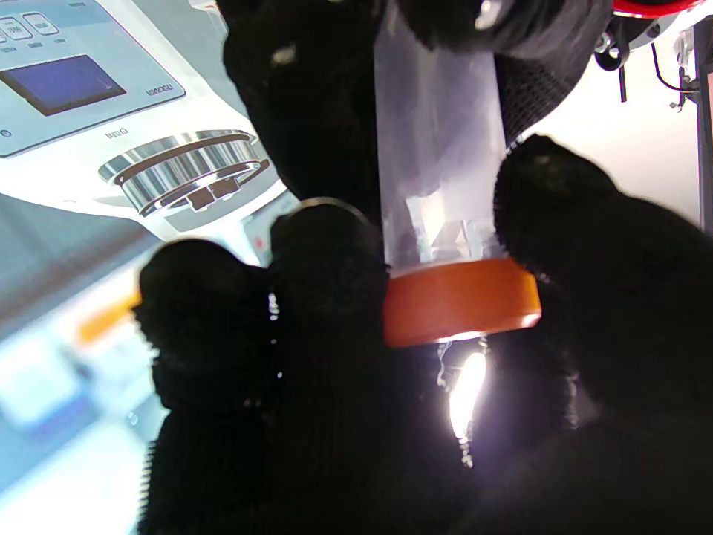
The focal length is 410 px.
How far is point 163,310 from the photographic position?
3.01 inches

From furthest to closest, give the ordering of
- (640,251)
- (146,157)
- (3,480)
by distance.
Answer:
(146,157)
(3,480)
(640,251)

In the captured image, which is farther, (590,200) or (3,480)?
(3,480)

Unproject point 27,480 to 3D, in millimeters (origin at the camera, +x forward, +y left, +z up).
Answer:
(492, 367, -240)

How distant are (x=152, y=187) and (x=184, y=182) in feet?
0.20

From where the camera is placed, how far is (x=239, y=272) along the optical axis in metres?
0.08

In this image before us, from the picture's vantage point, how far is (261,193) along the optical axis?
0.87 metres

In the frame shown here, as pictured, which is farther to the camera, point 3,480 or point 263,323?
point 3,480

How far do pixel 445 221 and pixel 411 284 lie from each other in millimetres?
18

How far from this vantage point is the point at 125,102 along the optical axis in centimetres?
65.7

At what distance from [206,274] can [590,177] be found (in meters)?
0.07

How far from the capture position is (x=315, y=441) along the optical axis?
0.07m

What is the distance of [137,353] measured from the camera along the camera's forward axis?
605 mm

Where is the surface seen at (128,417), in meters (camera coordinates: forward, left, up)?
(0.580, 0.305, -0.202)

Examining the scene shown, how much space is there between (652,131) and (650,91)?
0.988ft

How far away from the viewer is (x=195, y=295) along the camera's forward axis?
7.7 centimetres

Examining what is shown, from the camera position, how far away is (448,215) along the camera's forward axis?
0.317 feet

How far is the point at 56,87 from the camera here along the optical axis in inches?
22.93

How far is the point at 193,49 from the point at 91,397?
622mm

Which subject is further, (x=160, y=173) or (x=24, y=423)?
(x=160, y=173)

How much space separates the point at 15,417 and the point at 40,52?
0.46 m

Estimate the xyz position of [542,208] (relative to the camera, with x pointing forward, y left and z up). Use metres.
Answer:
(0.075, -0.036, 0.011)

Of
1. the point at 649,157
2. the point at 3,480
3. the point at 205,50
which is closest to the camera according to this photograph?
the point at 3,480
